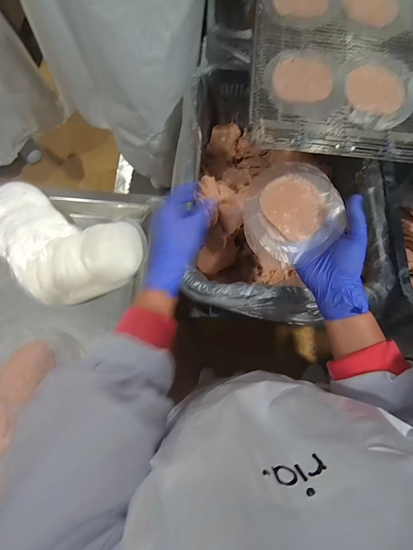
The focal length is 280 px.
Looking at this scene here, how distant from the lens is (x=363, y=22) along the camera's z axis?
441 millimetres

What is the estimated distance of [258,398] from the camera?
27.1 cm

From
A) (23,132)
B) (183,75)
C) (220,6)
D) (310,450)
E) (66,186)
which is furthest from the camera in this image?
(66,186)

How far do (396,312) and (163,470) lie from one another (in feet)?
1.570

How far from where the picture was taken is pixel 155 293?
0.368m

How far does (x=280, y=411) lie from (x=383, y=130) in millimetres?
420

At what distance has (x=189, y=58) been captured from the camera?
63.8 centimetres

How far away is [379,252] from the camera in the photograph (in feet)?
1.579

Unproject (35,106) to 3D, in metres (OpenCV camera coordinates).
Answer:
(-0.747, -0.735, 1.208)

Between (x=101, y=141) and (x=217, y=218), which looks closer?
(x=217, y=218)

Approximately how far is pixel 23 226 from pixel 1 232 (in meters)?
0.043

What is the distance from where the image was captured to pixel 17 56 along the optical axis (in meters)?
1.067

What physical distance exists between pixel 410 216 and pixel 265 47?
0.475 meters

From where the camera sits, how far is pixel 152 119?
72.1cm

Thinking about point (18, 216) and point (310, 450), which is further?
point (18, 216)

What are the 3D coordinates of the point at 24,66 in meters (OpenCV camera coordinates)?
(-0.722, -0.829, 1.100)

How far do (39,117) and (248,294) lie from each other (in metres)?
1.372

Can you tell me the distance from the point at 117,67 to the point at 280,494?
0.775 metres

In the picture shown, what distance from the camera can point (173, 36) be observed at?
56.0 centimetres

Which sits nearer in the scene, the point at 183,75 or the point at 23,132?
the point at 183,75

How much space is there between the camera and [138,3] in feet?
1.669

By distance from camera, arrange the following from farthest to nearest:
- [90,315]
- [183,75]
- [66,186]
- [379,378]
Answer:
[66,186] → [183,75] → [90,315] → [379,378]

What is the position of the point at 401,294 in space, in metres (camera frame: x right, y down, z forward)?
(0.323, 0.032, 0.460)
